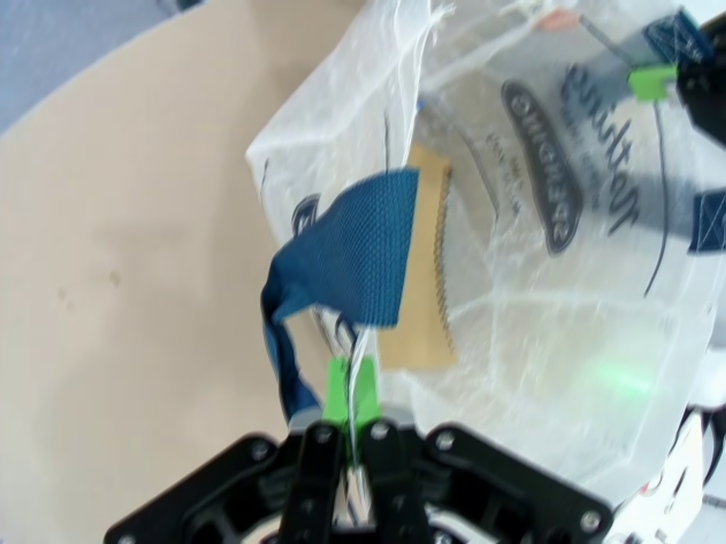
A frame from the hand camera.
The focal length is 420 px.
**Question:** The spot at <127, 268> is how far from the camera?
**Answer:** 13.1 inches

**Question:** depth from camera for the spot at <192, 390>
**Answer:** 14.1 inches

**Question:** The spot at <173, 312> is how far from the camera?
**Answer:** 13.7 inches

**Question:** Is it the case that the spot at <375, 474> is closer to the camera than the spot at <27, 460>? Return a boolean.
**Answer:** True

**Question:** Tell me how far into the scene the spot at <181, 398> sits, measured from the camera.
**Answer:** 14.0 inches

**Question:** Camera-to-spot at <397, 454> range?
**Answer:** 3.9 inches

